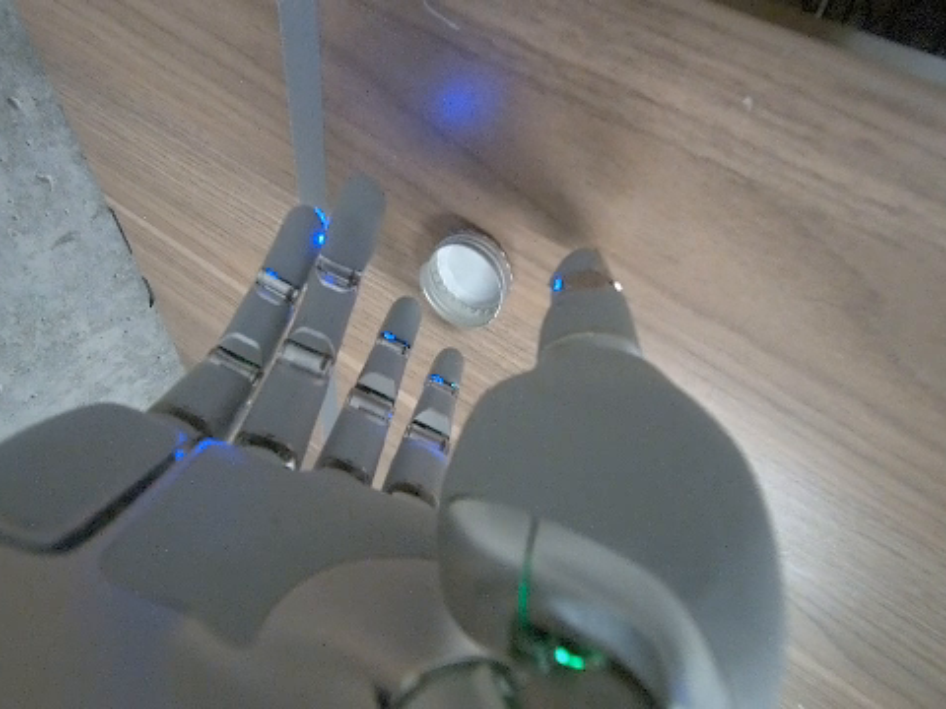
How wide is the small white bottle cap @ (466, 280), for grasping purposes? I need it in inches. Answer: 1.4 inches
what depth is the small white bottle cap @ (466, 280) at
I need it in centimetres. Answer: 18.8 centimetres
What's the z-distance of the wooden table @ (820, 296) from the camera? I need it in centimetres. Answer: 12.6 centimetres
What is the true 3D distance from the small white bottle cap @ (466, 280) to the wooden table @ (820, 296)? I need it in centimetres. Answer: 11.5 centimetres
